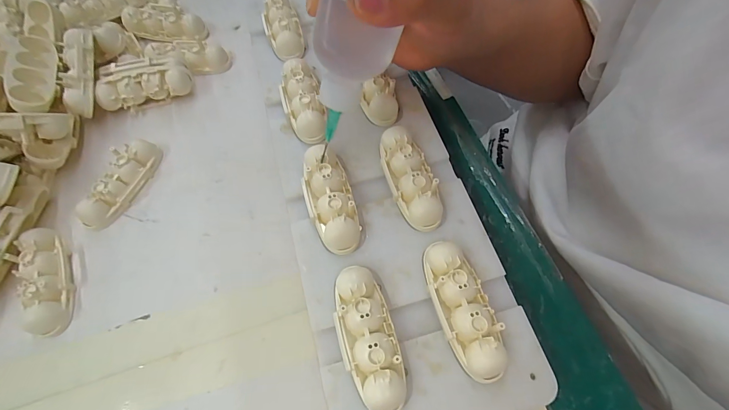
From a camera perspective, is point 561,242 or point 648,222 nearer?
point 648,222

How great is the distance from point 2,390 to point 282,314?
0.464 ft

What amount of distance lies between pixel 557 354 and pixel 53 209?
0.305 m

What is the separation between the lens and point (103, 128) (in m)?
0.242

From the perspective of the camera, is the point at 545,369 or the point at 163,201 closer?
the point at 545,369

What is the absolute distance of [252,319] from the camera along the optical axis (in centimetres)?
18.7

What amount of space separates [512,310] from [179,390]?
16.8 centimetres

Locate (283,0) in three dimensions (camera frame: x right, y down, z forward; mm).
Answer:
(-59, -149, 253)

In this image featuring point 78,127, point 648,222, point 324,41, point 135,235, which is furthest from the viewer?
point 78,127

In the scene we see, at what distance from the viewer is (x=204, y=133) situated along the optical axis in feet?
0.810

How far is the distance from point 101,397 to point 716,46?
0.324 meters

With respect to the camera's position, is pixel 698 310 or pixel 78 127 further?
pixel 78 127

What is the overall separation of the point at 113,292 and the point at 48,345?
0.037 m

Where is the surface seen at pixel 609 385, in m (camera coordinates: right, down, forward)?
(0.119, 0.087, 0.168)

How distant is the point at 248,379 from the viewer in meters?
0.173

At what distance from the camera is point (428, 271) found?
0.171m

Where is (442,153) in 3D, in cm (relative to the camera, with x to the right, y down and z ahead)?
(4.7, -3.1, 20.9)

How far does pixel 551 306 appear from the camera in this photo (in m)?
0.186

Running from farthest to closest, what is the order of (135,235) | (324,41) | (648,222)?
(135,235) > (648,222) > (324,41)

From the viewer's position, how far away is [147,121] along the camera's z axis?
0.250 meters

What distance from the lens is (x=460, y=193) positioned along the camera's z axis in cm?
19.6

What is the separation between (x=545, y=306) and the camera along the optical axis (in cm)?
18.5

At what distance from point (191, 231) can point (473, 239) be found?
0.166m
